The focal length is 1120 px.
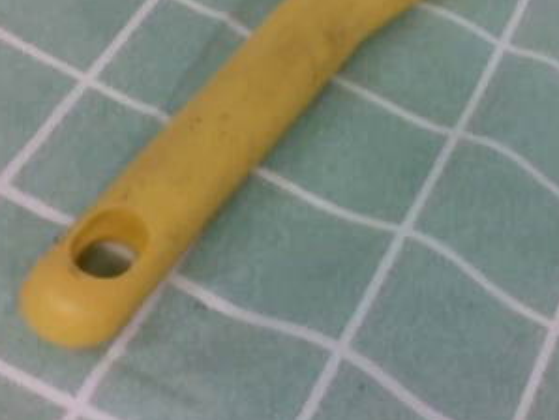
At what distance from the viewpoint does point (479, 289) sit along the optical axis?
29.1cm

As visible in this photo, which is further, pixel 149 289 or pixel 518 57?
pixel 518 57

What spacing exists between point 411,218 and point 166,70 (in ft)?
0.254

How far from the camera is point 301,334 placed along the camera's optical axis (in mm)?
276

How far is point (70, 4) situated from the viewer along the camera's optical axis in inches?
12.16

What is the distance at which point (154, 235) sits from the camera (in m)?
0.258

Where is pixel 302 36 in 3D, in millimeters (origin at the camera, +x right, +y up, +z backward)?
(6, 46, -297)

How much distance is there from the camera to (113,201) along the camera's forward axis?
0.856ft

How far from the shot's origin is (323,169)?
30.0cm

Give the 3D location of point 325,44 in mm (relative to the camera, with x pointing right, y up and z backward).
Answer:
(12, 44, -298)

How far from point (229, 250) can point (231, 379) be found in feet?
0.110

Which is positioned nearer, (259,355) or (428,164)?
(259,355)

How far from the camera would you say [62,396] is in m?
0.257

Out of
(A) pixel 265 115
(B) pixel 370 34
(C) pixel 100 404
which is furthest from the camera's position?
(B) pixel 370 34

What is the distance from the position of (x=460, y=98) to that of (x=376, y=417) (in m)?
0.100

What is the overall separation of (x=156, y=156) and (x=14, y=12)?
0.221ft

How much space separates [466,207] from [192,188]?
79 millimetres

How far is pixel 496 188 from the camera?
307 millimetres

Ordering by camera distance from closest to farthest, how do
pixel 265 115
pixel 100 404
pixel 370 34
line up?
pixel 100 404 → pixel 265 115 → pixel 370 34

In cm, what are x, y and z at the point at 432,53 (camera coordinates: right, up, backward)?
(4.5, 4.6, -32.6)

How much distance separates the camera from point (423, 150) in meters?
0.308

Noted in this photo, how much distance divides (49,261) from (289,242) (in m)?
0.063
